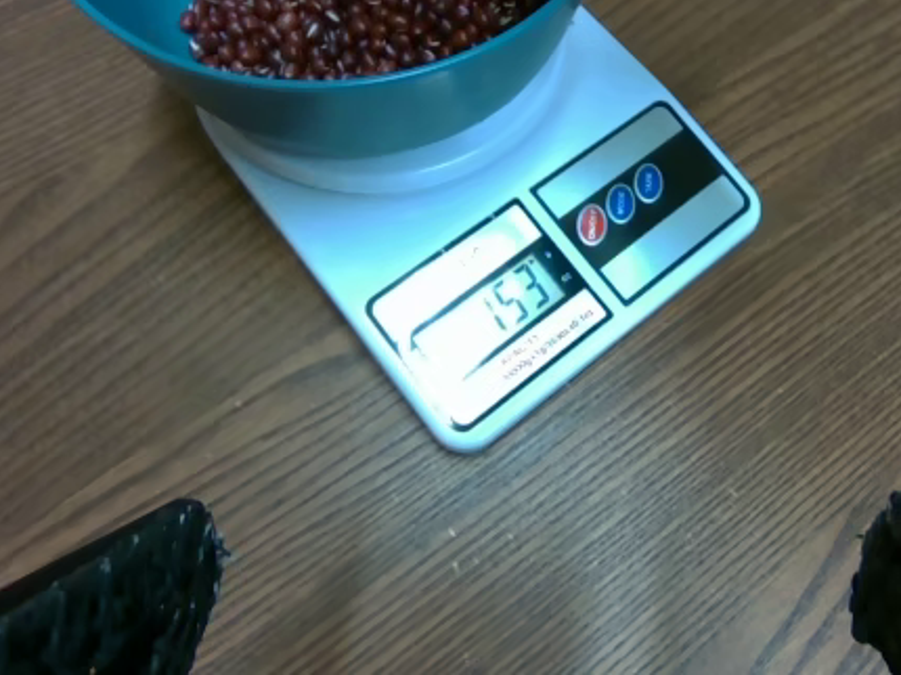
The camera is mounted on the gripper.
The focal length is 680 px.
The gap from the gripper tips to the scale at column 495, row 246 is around 0.158 m.
